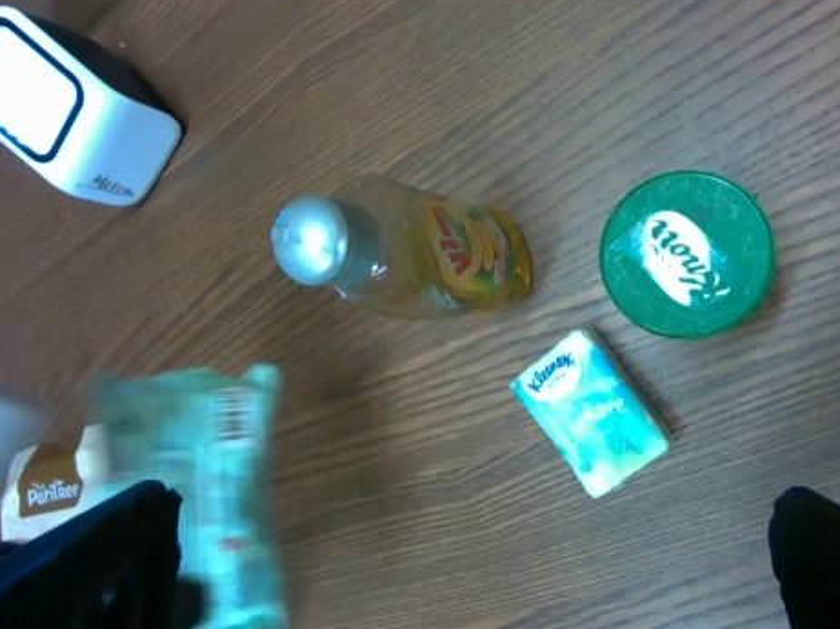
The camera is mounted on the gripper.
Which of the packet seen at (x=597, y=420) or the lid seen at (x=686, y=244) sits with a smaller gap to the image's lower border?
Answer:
the packet
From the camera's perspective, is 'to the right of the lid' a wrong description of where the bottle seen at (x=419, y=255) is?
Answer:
yes
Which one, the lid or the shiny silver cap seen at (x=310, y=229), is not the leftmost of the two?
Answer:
the lid
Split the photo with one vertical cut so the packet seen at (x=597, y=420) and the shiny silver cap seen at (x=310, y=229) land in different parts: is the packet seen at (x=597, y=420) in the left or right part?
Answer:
right
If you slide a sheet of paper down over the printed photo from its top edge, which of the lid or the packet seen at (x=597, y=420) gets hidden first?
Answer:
the lid
